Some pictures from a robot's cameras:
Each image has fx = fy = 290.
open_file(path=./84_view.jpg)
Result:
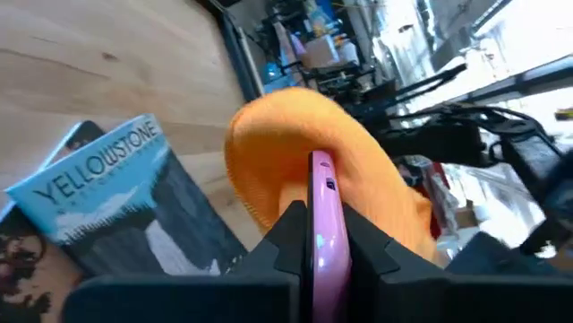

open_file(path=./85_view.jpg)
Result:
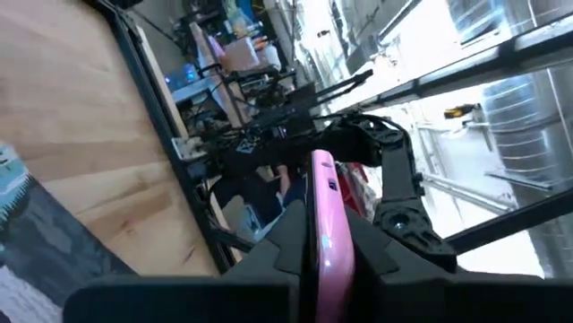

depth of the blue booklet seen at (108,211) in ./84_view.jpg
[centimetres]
Roughly 23 centimetres.

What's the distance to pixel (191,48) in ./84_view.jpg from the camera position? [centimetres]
51 centimetres or so.

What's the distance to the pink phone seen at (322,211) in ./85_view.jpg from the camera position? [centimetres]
Roughly 8 centimetres.

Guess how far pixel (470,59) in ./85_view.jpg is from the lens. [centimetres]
Pixel (470,59) in ./85_view.jpg sits about 208 centimetres away.

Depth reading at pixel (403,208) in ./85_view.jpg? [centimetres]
The depth is 30 centimetres.

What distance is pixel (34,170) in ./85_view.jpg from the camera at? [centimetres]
Estimated at 30 centimetres.

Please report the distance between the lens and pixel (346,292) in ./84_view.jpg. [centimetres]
Roughly 7 centimetres from the viewpoint.

